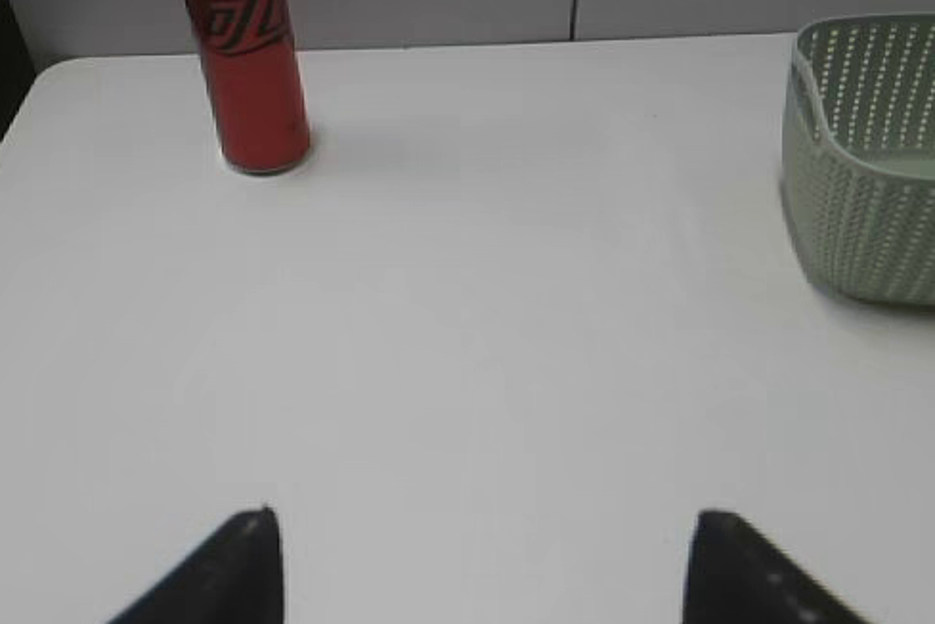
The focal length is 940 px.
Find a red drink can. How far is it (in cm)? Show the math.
Location: (241, 39)
Edges: (198, 49), (292, 33)
Size in pixels = sqrt((292 - 198)**2 + (49 - 33)**2) = 95 px
True size ~ 5.0 cm
Distance = focal length * true size / size in pixels = 940 * 5.0 / 95 = 49.5 cm
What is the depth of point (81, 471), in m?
0.410
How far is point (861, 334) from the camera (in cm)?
46.0
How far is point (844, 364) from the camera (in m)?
0.447
